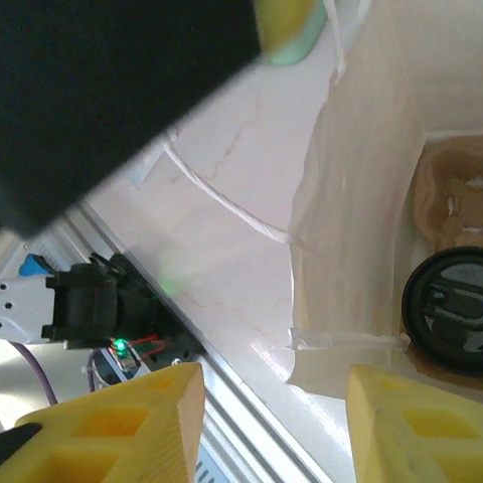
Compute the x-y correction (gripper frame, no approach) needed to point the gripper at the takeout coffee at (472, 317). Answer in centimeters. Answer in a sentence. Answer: Move 13 cm to the right and 9 cm down.
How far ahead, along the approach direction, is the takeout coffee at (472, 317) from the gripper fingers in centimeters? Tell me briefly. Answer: About 14 cm along the axis.
